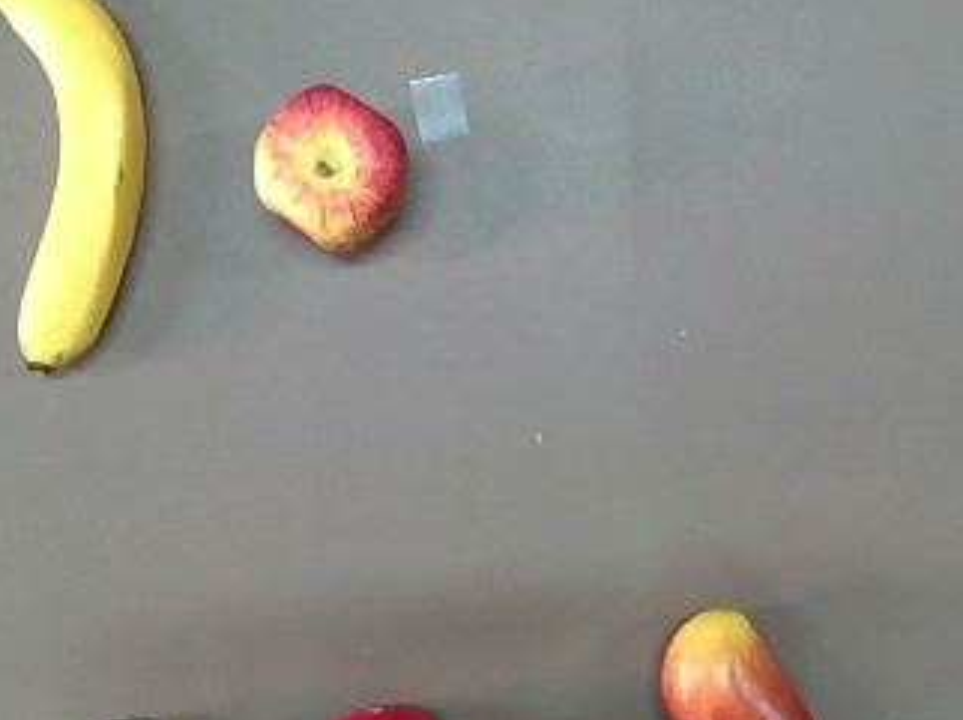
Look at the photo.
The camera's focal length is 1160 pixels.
Which vertical edge of the frame is not the closest one to the banana located at (79, 43), right or left?
Right.
From the camera's view, would pushing the banana located at (79, 43) on its right side make it slide toward the apple located at (333, 159)?
No.
Cropping away the upper part of the picture bit by bit, which of the banana located at (79, 43) or the apple located at (333, 159) is the last to remain?
The apple.
Suppose the image is a map with north at the top. Is the banana located at (79, 43) north of the apple located at (333, 159)?
Yes.
